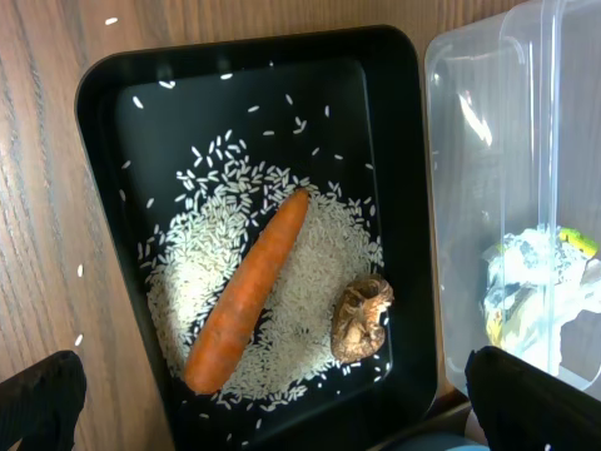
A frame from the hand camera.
Query: For someone standing behind the camera and facing the same way, is the wrapper to their right or left of the rice grains?
Result: Right.
Query: To bring the wrapper into the middle of the view after focusing on the rice grains, should I tell the operator to pan left or right?
Result: Right.
